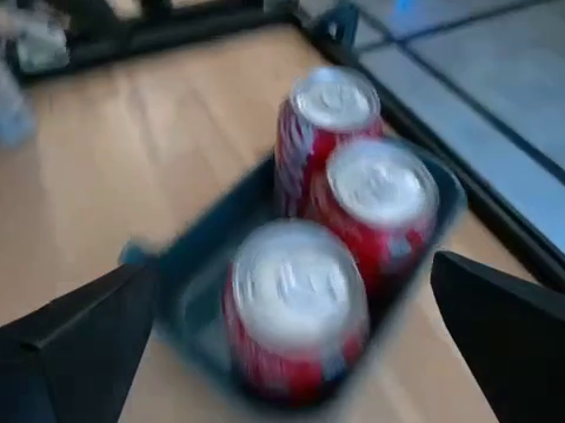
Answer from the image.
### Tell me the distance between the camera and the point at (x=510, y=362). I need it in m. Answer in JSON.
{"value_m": 0.083}

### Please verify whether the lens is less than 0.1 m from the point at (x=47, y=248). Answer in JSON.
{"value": false}

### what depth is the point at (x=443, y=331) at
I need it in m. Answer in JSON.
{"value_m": 0.281}

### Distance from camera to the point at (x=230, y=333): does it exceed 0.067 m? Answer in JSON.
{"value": true}

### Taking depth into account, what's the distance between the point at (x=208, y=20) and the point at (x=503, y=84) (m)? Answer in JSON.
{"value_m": 1.841}

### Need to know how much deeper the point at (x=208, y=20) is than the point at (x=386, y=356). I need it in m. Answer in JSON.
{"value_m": 0.218}

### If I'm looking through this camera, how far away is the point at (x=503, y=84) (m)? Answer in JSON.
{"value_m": 1.880}

